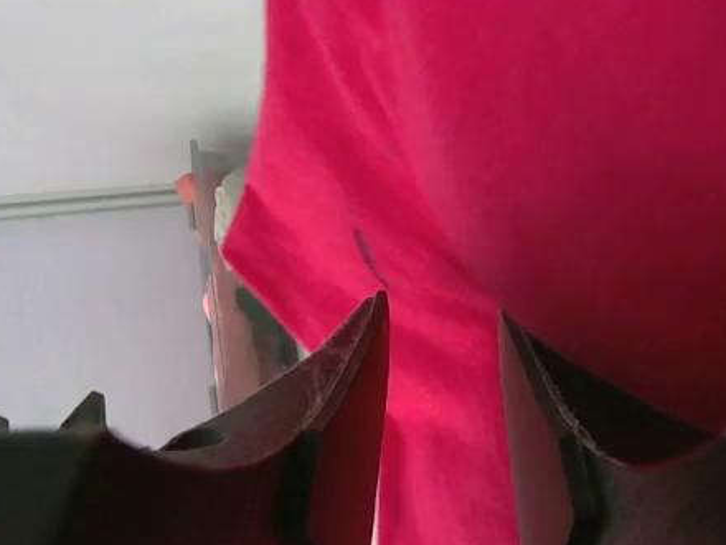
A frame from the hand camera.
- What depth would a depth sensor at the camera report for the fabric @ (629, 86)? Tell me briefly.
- The distance between the lens and the fabric @ (629, 86) is 10.7 cm.
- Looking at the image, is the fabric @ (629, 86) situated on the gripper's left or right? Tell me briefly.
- With the gripper as reference, the fabric @ (629, 86) sits to the right.
